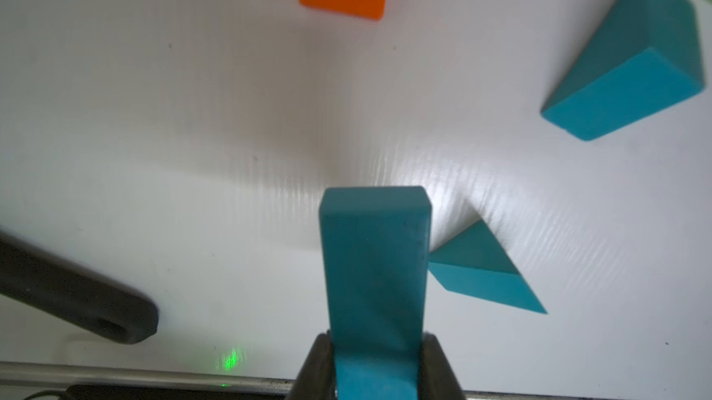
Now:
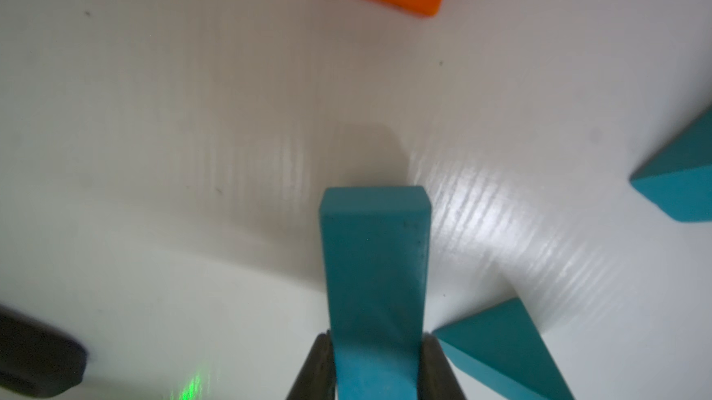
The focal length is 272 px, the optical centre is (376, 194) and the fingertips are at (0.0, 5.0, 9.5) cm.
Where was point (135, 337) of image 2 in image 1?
[195, 293]
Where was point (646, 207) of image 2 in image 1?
[556, 133]
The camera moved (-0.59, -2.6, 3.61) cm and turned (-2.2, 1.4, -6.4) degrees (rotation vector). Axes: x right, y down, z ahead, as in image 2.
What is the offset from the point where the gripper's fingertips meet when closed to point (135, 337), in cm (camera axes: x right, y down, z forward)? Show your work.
In image 1: (195, 293)
Lens distortion: small
Without the rotation = (195, 293) rotated by (2.2, -1.4, 6.4) degrees = (178, 262)
Disparity in y = 262 - 337 = -75 px
Pixels from centre = 262 - 194 = 68 px
Depth = (focal length · move down - pixels from centre · move ahead) / disparity = (272 · (-2.6) - 68 · 3.61) / (-75) = (-707.2 - 245.48) / (-75) = -952.68 / (-75) = 12.7 cm
Right of the camera ≈ -11.2 cm
Down from the camera ≈ 6.3 cm
From the fingertips = (right, down, depth) - fingertips = (-11.2, 6.3, 12.7) - (0.0, 5.0, 9.5) = (-11.2, 1.3, 3.2) cm
Between the fingers? no
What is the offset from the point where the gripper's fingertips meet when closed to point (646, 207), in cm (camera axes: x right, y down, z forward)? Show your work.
In image 1: (556, 133)
Lens distortion: small
Without the rotation = (556, 133) rotated by (2.2, -1.4, 6.4) degrees = (554, 143)
Disparity in x = 554 - 646 = -92 px
Pixels from centre = 554 - 376 = 178 px
Depth = (focal length · move right - pixels from centre · move ahead) / disparity = (272 · (-0.59) - 178 · 3.61) / (-92) = (-160.48 - 642.58) / (-92) = -803.06 / (-92) = 8.7 cm
Right of the camera = (x - centre x) · depth / focal length = (646 - 376) · 8.7 / 272 = 8.6 cm
Down from the camera = (y - centre y) · depth / focal length = (207 - 194) · 8.7 / 272 = 0.4 cm
From the fingertips = (right, down, depth) - fingertips = (8.6, 0.4, 8.7) - (0.0, 5.0, 9.5) = (8.6, -4.6, -0.8) cm
Between the fingers? no
